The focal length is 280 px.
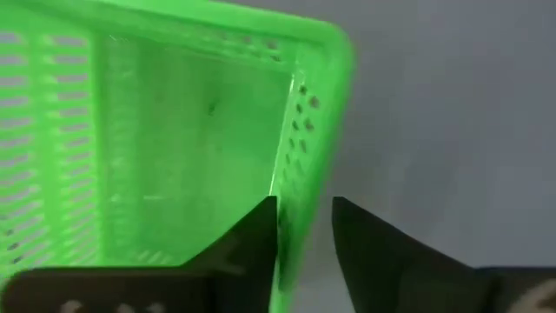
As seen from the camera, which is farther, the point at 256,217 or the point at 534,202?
the point at 534,202

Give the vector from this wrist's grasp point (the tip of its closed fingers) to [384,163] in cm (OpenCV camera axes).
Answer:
(3.7, -1.7, 1.7)

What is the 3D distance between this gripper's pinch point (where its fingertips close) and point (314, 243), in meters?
0.045

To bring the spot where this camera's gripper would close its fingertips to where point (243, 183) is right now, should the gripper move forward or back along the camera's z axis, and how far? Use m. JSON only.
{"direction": "forward", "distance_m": 0.028}

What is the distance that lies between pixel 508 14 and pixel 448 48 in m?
0.021

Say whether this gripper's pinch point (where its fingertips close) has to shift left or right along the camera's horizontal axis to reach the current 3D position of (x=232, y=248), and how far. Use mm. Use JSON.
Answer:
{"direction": "left", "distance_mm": 21}

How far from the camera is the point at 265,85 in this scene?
0.120 metres

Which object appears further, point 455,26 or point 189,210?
point 189,210

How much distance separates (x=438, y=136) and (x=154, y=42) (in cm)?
12.7

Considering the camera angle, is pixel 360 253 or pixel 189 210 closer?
pixel 360 253

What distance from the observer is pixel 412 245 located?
0.218 ft

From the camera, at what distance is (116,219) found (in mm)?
152

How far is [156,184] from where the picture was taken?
144mm

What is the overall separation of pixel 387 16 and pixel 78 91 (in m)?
0.132

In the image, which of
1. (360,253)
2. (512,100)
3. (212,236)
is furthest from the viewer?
(212,236)

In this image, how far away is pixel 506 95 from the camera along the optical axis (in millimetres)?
109

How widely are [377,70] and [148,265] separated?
156 millimetres

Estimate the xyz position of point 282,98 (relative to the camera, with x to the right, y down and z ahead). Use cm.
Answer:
(0.1, -2.6, 12.1)

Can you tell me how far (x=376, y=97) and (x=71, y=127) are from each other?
0.435 feet

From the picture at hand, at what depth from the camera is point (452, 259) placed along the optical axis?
0.061 metres

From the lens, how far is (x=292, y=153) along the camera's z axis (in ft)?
0.353

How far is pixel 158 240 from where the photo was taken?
0.513 ft

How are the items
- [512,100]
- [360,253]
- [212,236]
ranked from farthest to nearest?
[212,236] → [512,100] → [360,253]

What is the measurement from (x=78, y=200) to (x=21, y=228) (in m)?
0.024

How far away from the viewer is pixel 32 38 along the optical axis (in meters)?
0.101

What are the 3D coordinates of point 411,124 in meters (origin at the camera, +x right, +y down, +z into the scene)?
(0.055, -0.015, 0.119)

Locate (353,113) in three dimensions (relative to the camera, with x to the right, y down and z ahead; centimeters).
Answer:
(3.1, -2.0, 12.1)
